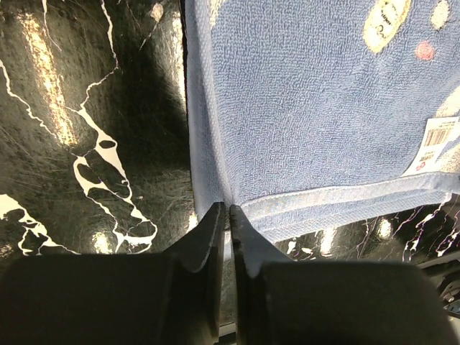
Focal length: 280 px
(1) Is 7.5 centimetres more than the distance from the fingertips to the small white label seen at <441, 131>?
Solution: No
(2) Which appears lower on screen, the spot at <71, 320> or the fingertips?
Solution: The spot at <71, 320>
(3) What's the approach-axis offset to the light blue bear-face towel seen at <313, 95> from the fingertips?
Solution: 5.1 centimetres
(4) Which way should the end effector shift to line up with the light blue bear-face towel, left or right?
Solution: Right
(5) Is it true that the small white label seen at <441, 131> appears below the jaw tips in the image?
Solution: No
